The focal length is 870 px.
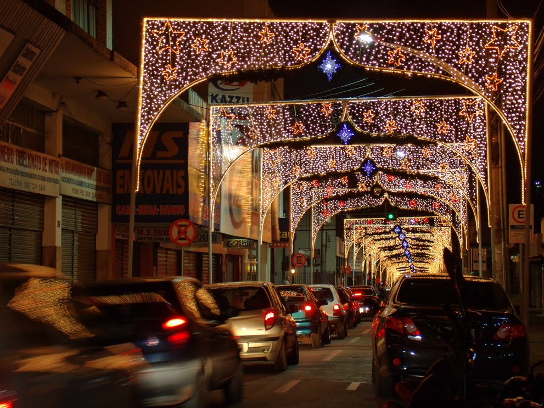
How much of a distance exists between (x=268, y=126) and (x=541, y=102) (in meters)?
15.2

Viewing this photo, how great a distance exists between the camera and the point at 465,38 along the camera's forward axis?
1796 cm

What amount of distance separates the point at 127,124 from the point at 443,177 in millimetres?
16402

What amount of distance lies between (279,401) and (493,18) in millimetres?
11112

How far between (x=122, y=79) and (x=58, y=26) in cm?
550

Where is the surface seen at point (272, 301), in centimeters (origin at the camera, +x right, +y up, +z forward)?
(1, -171, 1511)

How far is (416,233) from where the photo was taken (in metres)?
77.3

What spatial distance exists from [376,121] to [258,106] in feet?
12.4

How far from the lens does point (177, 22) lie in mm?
18435

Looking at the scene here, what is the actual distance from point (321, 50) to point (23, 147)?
23.8ft

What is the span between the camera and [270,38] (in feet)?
60.0

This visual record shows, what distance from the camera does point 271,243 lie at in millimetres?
42151

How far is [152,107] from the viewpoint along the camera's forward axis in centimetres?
1879

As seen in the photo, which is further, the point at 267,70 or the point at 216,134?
the point at 216,134

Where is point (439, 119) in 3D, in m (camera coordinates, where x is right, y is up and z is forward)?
(5.23, 2.63, 26.96)

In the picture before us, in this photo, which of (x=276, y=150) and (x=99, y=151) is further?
(x=276, y=150)

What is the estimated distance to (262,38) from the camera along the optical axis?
720 inches

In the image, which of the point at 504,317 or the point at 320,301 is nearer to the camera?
the point at 504,317

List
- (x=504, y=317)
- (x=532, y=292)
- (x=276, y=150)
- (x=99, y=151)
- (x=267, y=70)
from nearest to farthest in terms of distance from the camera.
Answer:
(x=504, y=317)
(x=267, y=70)
(x=99, y=151)
(x=276, y=150)
(x=532, y=292)

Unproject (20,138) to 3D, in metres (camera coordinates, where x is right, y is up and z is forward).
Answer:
(-5.75, 1.49, 19.79)

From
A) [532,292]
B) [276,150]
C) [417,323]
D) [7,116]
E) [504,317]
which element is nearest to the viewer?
[417,323]

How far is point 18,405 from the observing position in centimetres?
480

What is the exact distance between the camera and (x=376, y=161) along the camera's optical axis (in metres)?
35.7
